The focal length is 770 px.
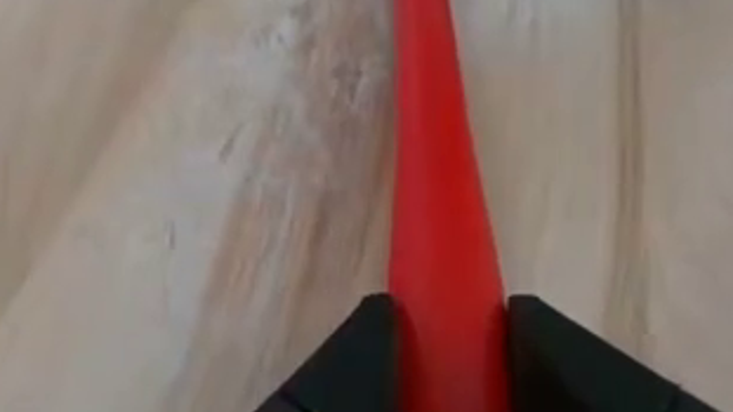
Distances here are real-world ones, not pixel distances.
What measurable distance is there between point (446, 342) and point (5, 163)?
76mm

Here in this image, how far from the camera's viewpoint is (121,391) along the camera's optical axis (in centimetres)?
10.3

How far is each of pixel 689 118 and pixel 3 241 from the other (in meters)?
0.13

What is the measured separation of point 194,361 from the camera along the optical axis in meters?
0.11

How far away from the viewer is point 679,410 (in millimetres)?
70

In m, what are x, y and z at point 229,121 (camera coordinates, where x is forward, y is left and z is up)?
(0.135, 0.024, 0.015)

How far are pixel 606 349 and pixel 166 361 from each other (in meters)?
0.06

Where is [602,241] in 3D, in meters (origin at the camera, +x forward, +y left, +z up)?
(0.130, -0.040, -0.006)

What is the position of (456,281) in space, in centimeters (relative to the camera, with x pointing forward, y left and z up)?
(10.7, -1.3, -1.1)

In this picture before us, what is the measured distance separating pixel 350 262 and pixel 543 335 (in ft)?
0.13

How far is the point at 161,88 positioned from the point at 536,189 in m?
0.07

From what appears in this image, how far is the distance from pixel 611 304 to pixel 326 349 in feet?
0.19

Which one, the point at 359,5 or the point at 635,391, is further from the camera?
the point at 359,5

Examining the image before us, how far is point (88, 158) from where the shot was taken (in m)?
0.12

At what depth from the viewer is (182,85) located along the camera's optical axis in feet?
0.45

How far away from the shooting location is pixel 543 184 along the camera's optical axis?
0.446ft

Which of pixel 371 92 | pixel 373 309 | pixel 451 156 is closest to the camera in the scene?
pixel 373 309

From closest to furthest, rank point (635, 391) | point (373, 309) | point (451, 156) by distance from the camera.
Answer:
point (635, 391) < point (373, 309) < point (451, 156)

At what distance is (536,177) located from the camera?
0.14 m

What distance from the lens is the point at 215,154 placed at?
0.426 feet

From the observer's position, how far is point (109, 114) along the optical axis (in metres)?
0.13

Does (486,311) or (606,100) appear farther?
(606,100)
